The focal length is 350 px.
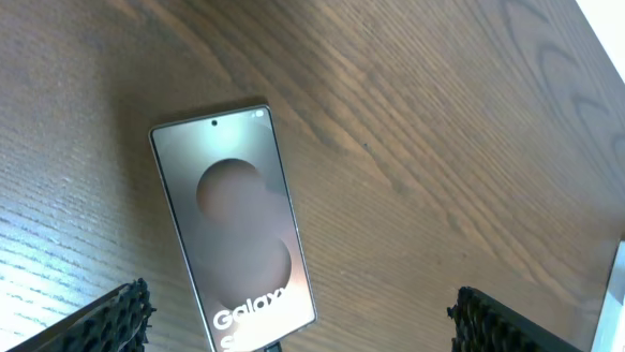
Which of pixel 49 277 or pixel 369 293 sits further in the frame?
pixel 369 293

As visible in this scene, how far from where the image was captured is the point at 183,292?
0.218 meters

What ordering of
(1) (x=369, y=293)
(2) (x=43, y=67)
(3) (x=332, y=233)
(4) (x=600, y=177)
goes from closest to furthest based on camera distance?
(2) (x=43, y=67)
(3) (x=332, y=233)
(1) (x=369, y=293)
(4) (x=600, y=177)

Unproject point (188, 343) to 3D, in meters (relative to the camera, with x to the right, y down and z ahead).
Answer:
(-0.080, 0.108, 0.220)

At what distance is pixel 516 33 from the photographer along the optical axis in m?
0.394

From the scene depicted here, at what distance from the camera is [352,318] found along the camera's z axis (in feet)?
0.947

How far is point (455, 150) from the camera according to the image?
13.67 inches

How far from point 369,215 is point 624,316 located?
51.8cm

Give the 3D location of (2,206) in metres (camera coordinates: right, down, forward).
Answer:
(-0.155, 0.015, 0.171)

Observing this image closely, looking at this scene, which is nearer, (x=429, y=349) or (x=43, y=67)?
(x=43, y=67)

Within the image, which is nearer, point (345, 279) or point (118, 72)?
point (118, 72)

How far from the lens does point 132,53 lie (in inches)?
7.81

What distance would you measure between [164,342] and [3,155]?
0.137 meters

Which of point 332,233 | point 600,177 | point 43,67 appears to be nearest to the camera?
point 43,67

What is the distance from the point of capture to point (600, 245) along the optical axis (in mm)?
536

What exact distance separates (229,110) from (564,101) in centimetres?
45.0

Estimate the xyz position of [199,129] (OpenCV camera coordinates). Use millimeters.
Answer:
(-68, -28, 211)

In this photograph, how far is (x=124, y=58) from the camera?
0.197 meters

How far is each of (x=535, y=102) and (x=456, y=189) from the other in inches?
6.89

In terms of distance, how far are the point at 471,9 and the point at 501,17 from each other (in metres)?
0.051

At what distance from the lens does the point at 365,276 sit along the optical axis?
0.964 feet

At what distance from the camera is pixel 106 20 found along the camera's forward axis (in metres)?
0.191

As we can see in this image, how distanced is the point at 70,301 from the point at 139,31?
15.6 centimetres
